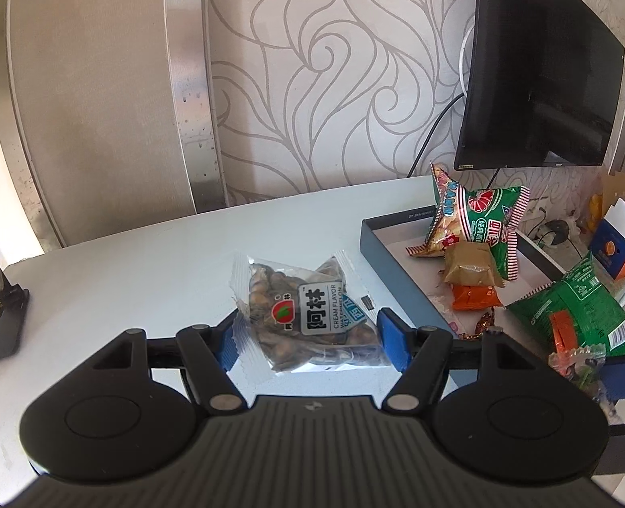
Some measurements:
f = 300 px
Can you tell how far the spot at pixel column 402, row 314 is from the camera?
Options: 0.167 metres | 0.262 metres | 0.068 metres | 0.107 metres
0.262 metres

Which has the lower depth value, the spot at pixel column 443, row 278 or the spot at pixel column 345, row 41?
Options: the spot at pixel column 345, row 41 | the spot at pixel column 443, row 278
the spot at pixel column 443, row 278

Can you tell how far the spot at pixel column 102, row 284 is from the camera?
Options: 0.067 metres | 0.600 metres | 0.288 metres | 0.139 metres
0.288 metres

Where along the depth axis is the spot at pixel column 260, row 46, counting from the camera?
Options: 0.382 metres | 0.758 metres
0.382 metres

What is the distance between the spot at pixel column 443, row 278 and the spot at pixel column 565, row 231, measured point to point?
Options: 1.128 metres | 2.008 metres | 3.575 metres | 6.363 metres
1.128 metres

